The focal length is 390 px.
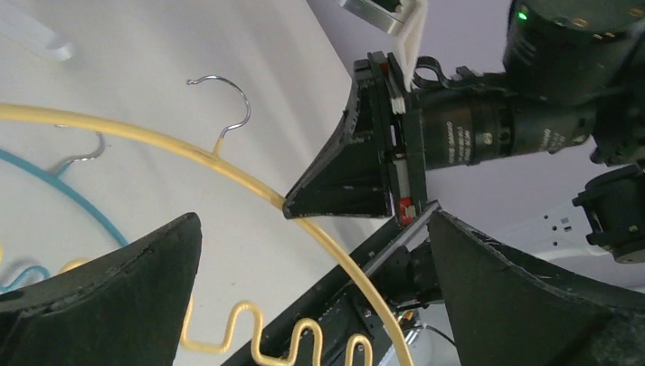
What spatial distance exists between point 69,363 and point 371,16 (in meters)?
0.197

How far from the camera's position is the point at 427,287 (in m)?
0.588

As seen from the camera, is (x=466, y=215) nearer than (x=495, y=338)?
No

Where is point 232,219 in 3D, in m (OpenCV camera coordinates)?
(-0.124, 0.050, 0.532)

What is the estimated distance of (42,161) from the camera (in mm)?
401

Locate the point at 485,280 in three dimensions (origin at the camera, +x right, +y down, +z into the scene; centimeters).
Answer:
(4.2, 2.5, 10.0)

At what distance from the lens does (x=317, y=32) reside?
86.3 cm

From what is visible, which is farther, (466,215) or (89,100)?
(466,215)

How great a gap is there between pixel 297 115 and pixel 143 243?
2.012 ft

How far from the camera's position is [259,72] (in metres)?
0.681

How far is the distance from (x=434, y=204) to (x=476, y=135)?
705 millimetres

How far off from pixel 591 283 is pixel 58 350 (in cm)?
10.3

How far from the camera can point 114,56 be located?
50.3 cm

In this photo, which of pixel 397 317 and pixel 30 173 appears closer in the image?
pixel 30 173

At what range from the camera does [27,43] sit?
0.428 metres

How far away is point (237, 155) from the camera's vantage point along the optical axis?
1.901 feet

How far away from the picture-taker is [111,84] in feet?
1.596

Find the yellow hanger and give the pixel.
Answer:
(160, 141)
